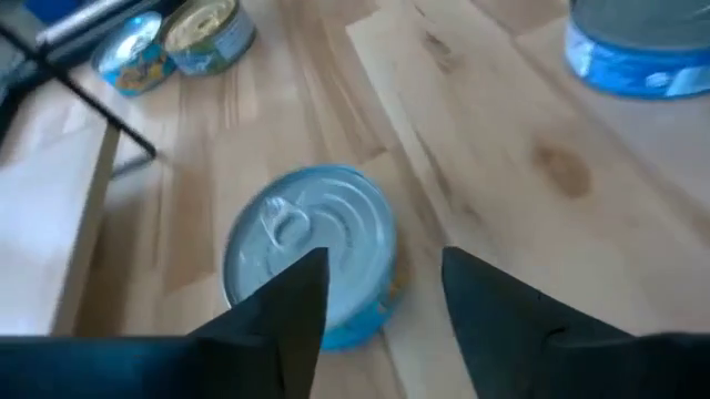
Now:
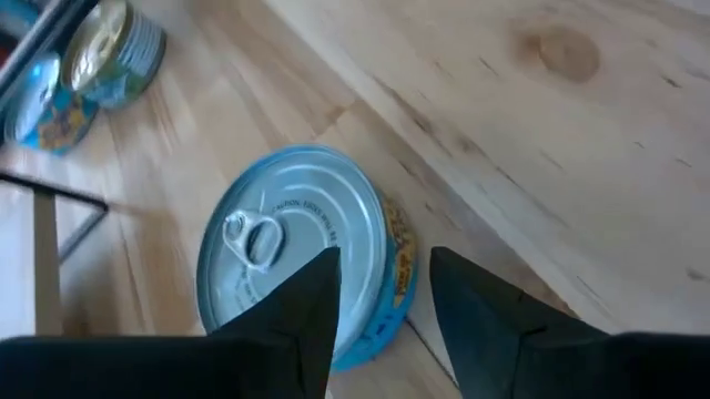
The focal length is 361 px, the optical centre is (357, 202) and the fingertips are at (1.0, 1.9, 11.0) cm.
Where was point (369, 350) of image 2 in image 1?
[343, 339]
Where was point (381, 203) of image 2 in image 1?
[395, 230]
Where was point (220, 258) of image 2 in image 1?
[252, 231]
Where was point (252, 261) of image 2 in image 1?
[278, 241]
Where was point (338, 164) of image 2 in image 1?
[371, 192]
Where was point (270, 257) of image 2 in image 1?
[293, 243]
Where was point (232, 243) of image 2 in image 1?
[266, 221]
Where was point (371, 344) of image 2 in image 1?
[347, 333]
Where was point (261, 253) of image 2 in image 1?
[287, 237]
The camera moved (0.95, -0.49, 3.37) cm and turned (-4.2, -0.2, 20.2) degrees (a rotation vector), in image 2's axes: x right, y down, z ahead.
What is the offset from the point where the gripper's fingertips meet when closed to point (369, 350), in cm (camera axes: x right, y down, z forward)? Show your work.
In image 1: (343, 339)
Lens distortion: small
Without the rotation = (343, 339) rotated by (4.2, 0.2, -20.2) degrees = (387, 306)
Disparity in y = 306 - 350 = -44 px
Pixels from centre = 306 - 202 = 104 px
Depth = (focal length * move down - pixels from centre * move ahead) / disparity = (361 * (-0.49) - 104 * 3.37) / (-44) = (-176.89 - 350.48) / (-44) = -527.37 / (-44) = 12.0 cm
Right of the camera = (x - centre x) * depth / focal length = (369 - 357) * 12.0 / 361 = 0.4 cm
Down from the camera = (y - centre y) * depth / focal length = (350 - 202) * 12.0 / 361 = 4.9 cm
Offset = (right, down, depth) - fingertips = (0.4, 4.9, 12.0) - (1.0, 1.9, 11.0) = (-0.6, 3.0, 1.0) cm
Would closing now pinch that exact spot? no
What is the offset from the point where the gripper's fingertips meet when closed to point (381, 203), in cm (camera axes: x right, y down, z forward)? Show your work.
In image 1: (395, 230)
Lens distortion: small
Without the rotation = (395, 230) rotated by (4.2, 0.2, -20.2) degrees = (399, 189)
Disparity in x = 399 - 381 = 18 px
Pixels from centre = 399 - 357 = 42 px
Depth = (focal length * move right - pixels from centre * move ahead) / disparity = (361 * 0.95 - 42 * 3.37) / 18 = (342.95 - 141.54) / 18 = 201.41 / 18 = 11.2 cm
Right of the camera = (x - centre x) * depth / focal length = (381 - 357) * 11.2 / 361 = 0.7 cm
Down from the camera = (y - centre y) * depth / focal length = (203 - 202) * 11.2 / 361 = 0.0 cm
Offset = (right, down, depth) - fingertips = (0.7, 0.0, 11.2) - (1.0, 1.9, 11.0) = (-0.3, -1.9, 0.2) cm
Would closing now pinch that exact spot? maybe
